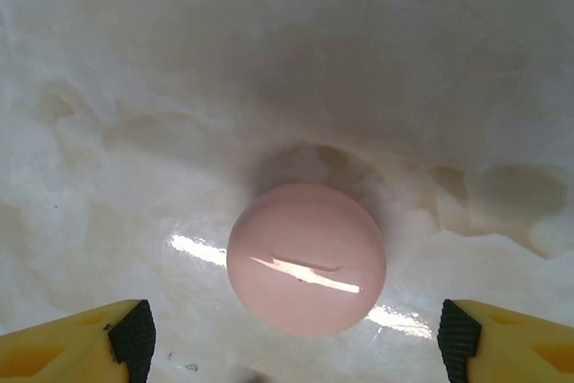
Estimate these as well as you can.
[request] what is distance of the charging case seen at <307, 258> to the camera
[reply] Roughly 11.3 centimetres
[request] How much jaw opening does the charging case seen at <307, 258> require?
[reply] Roughly 4.8 centimetres
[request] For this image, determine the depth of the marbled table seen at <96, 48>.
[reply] Roughly 12.7 centimetres
